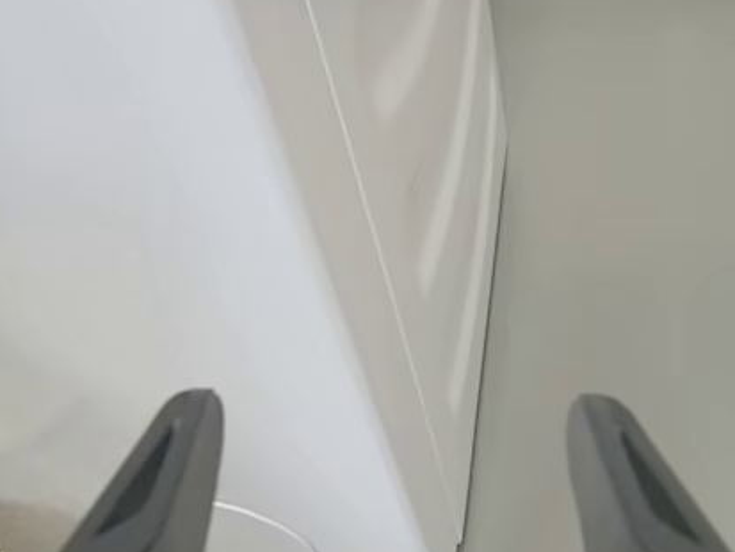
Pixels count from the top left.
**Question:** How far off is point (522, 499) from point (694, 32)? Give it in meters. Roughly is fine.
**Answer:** Around 0.47 meters, point to point.

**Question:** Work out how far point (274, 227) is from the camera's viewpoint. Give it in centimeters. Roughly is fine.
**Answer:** Looks like 25 centimeters.

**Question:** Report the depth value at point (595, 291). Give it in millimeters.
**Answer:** Depth: 569 millimeters.

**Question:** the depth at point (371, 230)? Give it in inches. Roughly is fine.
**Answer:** The camera is 12 inches from point (371, 230).

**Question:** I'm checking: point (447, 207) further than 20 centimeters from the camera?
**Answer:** yes

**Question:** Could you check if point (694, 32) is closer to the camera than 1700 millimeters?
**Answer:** yes

